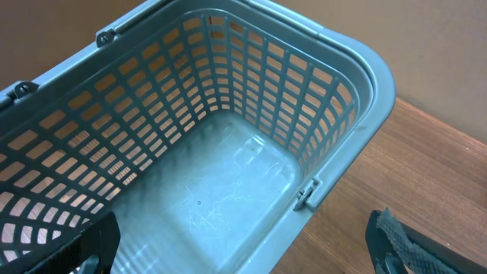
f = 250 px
the basket seen at (195,129) sideways correction: Left by 99mm.
gripper advance to level with the basket seen at (195,129): 385mm.
